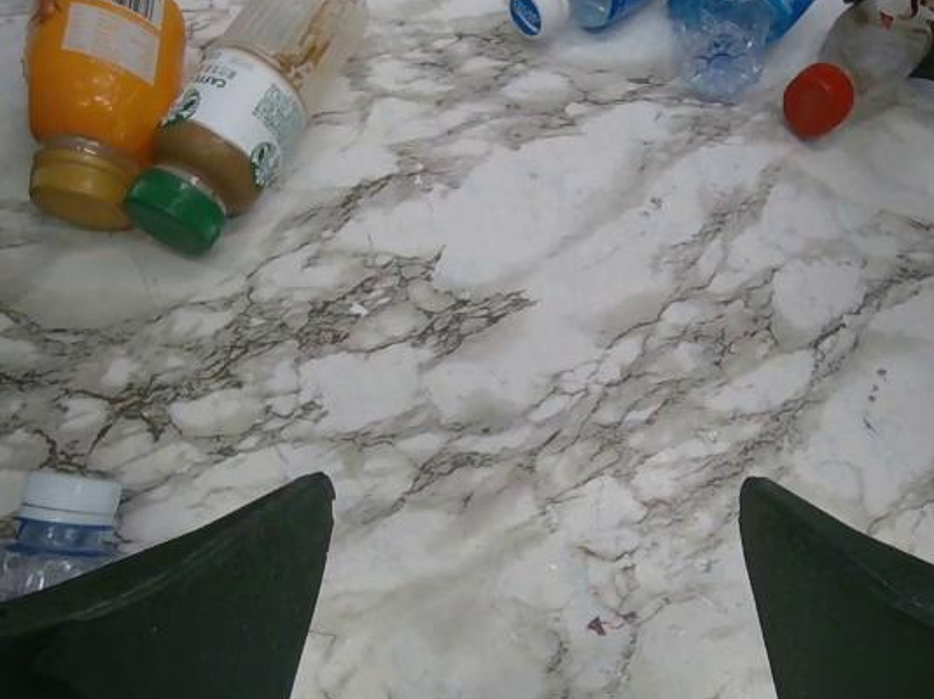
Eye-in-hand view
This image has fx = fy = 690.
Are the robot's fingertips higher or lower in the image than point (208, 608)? In the image, the robot's fingertips appear higher than point (208, 608).
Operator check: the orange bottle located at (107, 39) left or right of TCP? Left.
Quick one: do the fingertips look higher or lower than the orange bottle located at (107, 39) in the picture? In the picture, the fingertips appear lower than the orange bottle located at (107, 39).
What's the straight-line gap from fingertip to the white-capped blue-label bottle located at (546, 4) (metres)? 0.352 metres, roughly.
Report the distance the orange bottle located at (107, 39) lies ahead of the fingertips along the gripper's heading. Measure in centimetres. Roughly 24.4 centimetres.
